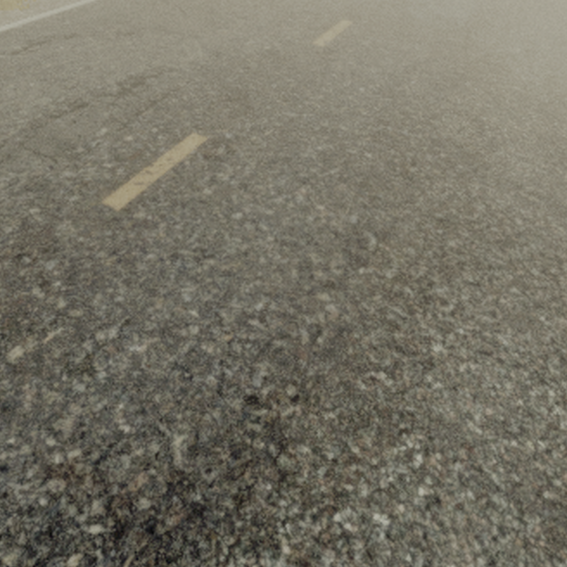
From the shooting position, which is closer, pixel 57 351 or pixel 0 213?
pixel 57 351

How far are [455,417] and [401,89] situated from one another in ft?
16.0

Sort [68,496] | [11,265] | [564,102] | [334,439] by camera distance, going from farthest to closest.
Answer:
[564,102] > [11,265] > [334,439] > [68,496]

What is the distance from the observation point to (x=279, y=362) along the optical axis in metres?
3.60

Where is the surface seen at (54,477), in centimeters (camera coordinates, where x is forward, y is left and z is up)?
(270, 114, -95)

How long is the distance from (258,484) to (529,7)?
12352 mm

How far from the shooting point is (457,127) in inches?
267

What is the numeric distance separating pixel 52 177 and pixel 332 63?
15.0 ft

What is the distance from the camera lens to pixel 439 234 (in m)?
5.07

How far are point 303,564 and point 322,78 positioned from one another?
5757 millimetres

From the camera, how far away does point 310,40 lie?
26.1 ft

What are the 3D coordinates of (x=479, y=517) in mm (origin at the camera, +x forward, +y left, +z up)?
(3279, -979, -1192)

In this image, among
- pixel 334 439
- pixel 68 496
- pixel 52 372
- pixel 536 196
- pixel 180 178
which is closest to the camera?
pixel 68 496

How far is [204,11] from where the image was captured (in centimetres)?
826

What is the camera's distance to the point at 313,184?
5154mm

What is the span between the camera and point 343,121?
6.22m

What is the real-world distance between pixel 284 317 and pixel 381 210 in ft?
5.74

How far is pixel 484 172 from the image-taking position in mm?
6116

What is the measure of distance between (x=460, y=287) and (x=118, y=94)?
390 centimetres

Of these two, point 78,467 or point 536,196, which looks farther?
point 536,196

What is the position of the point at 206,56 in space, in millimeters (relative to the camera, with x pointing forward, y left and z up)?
(6876, 1007, 2978)

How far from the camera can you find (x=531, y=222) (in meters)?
5.61

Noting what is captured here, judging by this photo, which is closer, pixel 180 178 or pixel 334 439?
pixel 334 439
